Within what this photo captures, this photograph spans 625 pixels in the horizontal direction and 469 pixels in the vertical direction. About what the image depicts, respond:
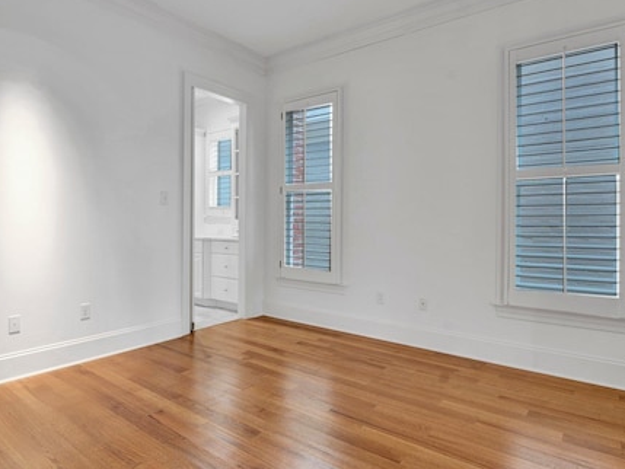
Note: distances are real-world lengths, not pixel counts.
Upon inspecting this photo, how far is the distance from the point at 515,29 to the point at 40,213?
3.64 m

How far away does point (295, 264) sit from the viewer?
442 cm

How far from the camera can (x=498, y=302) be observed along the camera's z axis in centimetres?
324

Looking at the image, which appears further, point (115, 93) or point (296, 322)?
point (296, 322)

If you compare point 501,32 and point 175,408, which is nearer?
point 175,408

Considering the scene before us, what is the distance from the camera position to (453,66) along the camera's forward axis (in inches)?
135

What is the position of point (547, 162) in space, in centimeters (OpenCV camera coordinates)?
(161, -50, 303)

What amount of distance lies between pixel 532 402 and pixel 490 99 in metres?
2.11

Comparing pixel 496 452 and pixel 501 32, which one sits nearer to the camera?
pixel 496 452

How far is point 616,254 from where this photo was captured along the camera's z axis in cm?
282

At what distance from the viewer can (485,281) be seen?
3311mm

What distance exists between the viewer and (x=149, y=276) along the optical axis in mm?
3519

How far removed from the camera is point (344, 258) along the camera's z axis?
4.06m

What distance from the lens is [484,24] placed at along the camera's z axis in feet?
10.8

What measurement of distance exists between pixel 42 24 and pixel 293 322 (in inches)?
130

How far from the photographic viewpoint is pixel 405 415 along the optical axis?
237 centimetres

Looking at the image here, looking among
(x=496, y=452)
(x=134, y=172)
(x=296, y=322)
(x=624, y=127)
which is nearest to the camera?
(x=496, y=452)

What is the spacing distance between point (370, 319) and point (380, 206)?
1035 mm

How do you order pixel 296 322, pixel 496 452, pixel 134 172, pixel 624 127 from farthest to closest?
1. pixel 296 322
2. pixel 134 172
3. pixel 624 127
4. pixel 496 452

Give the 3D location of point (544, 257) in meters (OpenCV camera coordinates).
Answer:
(1.59, 0.15, 3.05)

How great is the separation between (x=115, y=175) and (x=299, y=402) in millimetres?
2202

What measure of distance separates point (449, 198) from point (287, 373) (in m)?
1.85

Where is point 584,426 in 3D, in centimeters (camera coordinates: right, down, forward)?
(141, 99, 233)
